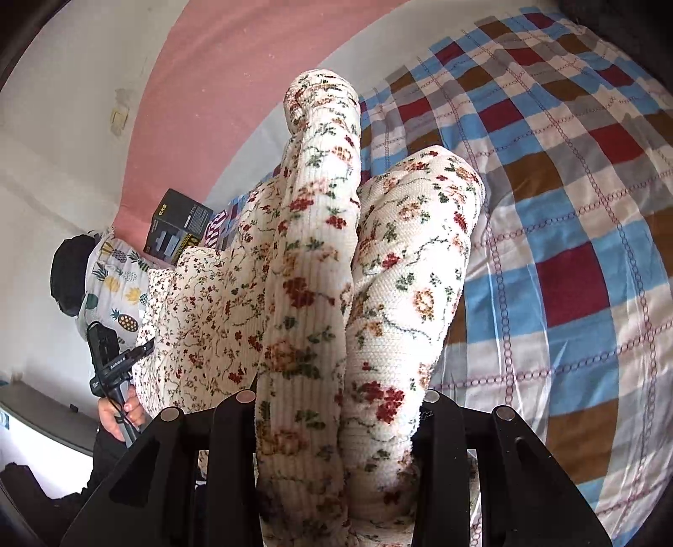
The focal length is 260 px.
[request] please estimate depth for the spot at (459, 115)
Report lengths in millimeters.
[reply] Looks like 346 millimeters.
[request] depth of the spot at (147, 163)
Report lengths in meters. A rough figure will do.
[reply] Approximately 0.83 meters.
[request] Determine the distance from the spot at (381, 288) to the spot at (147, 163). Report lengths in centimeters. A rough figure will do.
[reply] It comes to 124 centimeters.
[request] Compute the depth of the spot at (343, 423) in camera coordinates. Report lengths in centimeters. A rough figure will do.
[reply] Close to 6 centimeters.
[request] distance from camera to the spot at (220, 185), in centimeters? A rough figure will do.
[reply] About 95 centimeters.
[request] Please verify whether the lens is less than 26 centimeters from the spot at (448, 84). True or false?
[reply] false
